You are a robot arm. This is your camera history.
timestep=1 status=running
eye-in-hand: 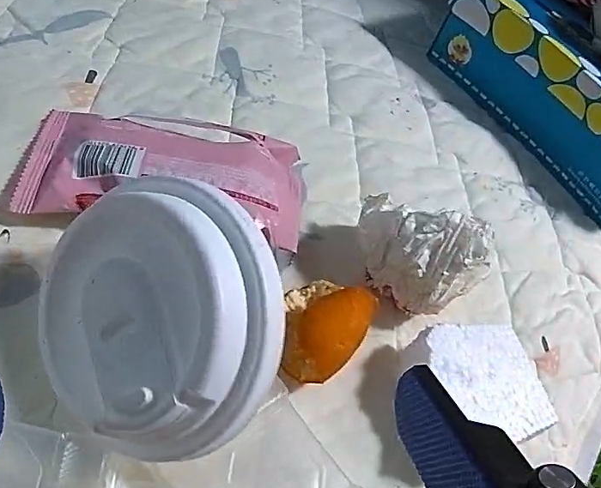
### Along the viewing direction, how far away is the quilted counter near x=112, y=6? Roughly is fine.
33 cm

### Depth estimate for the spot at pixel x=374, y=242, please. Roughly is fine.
23 cm

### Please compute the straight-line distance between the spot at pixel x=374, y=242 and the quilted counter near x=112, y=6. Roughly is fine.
25 cm

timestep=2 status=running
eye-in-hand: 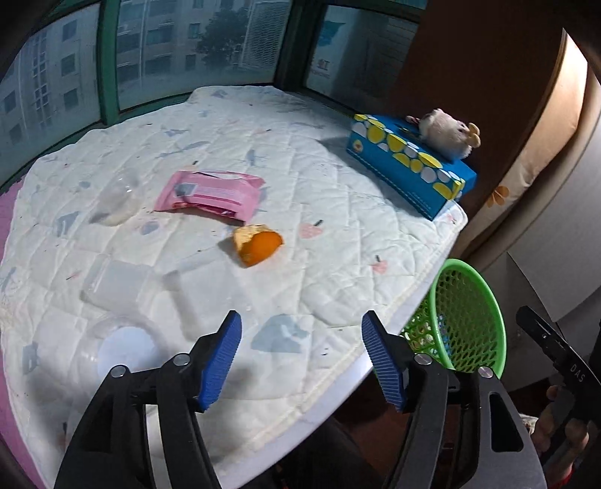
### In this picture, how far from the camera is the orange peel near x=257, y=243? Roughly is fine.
22 cm

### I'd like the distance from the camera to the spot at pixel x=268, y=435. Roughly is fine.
14 cm

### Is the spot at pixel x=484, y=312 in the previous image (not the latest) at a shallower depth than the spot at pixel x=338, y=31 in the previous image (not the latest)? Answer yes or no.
yes

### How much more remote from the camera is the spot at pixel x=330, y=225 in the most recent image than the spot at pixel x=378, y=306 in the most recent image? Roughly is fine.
6 cm

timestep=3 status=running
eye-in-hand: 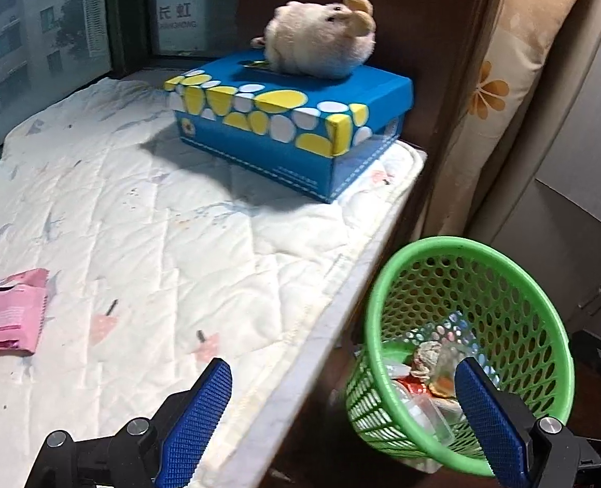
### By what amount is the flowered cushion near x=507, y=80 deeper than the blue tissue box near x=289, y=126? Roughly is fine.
23 cm

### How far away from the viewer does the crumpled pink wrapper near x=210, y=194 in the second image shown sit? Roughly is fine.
25 cm

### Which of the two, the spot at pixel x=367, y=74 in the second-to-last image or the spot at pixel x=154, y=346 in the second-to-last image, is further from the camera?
the spot at pixel x=367, y=74 in the second-to-last image

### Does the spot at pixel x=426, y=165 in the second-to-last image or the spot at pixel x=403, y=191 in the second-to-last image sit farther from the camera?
the spot at pixel x=403, y=191 in the second-to-last image

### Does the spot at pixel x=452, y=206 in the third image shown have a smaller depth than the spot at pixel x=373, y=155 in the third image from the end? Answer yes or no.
no

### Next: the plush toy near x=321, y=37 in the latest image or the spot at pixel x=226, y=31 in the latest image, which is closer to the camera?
the plush toy near x=321, y=37 in the latest image

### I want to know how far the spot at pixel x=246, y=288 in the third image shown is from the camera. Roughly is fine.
23 cm

